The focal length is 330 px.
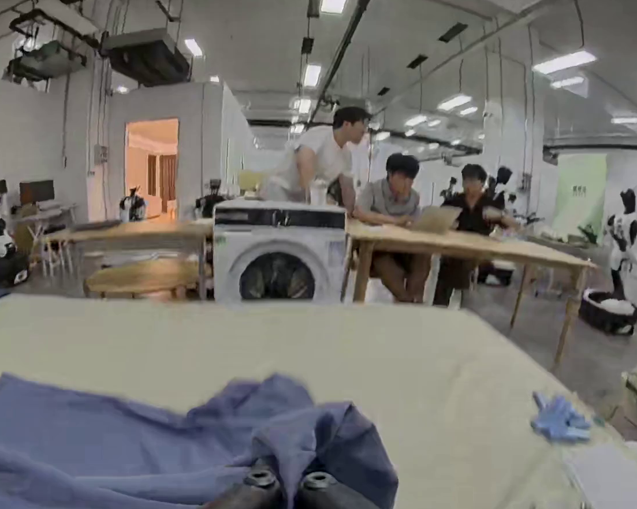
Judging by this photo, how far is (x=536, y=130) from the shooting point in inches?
223.59

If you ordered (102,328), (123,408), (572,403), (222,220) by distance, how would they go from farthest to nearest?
(222,220) → (102,328) → (572,403) → (123,408)

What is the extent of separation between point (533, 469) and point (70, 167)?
272.92 inches

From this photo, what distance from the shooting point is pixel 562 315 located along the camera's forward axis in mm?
3078

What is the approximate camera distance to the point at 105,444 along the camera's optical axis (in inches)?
12.80

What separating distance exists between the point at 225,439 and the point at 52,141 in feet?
22.365

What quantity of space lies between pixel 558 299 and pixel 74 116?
27.447ft

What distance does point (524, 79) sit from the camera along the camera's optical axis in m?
5.493

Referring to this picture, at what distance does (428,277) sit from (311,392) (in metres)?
2.037

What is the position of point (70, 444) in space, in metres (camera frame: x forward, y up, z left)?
(0.305, -0.245, 0.338)

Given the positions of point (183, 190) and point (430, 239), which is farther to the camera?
point (183, 190)

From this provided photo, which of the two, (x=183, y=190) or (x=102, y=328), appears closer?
(x=102, y=328)

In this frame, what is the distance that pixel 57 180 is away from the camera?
4.812m

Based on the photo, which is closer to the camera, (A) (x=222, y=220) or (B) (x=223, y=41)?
(A) (x=222, y=220)

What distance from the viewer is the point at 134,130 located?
5825 millimetres

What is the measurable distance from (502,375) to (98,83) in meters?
7.205

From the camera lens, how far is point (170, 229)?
1.443 meters

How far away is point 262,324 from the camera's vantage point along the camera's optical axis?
0.843m

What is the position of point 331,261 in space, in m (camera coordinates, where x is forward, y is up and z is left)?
(1.501, -0.029, -0.061)

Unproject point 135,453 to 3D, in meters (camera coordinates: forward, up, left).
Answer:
(0.323, -0.250, 0.236)

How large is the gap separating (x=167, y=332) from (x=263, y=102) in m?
8.902

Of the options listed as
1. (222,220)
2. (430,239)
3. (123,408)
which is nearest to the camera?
(123,408)

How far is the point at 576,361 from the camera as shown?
2003mm
